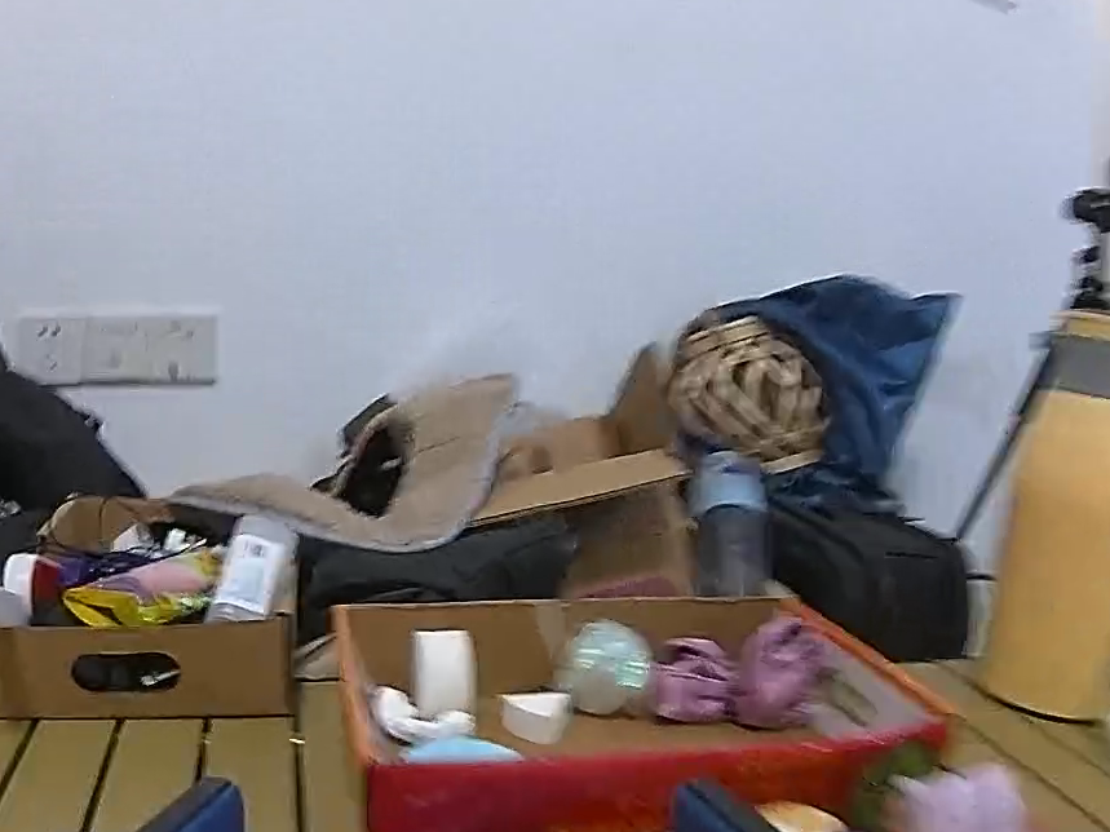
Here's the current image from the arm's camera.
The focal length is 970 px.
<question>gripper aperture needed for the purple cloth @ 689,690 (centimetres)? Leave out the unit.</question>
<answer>5.5</answer>
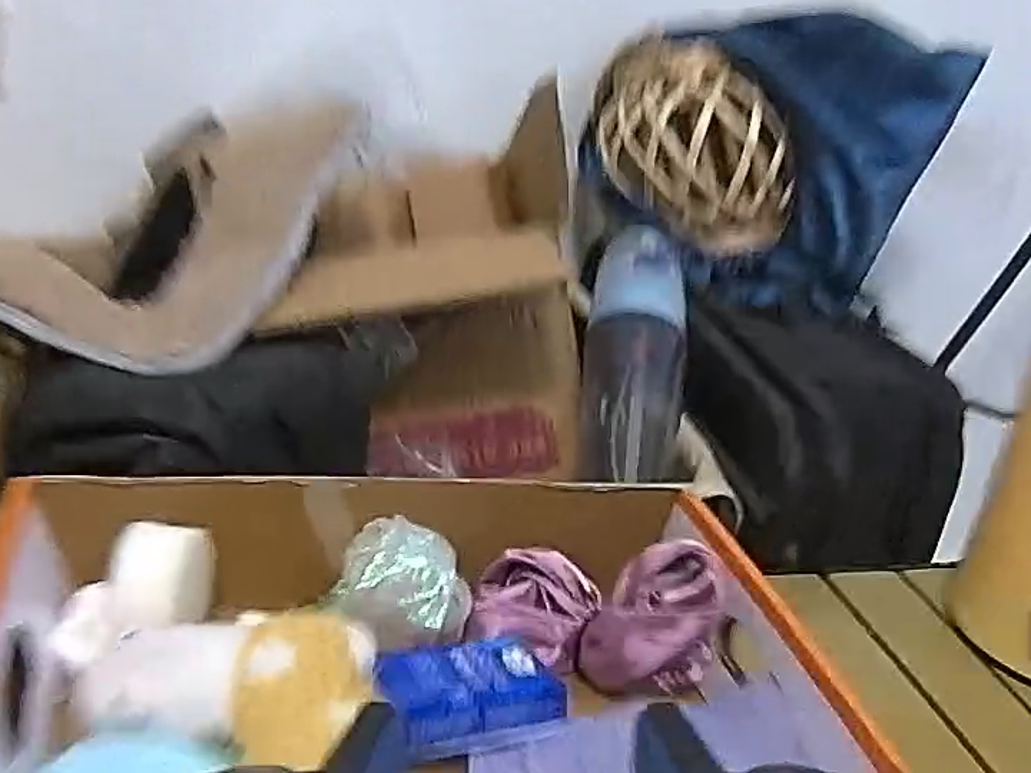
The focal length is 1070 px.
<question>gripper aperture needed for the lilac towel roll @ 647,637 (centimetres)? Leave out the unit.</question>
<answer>5.1</answer>
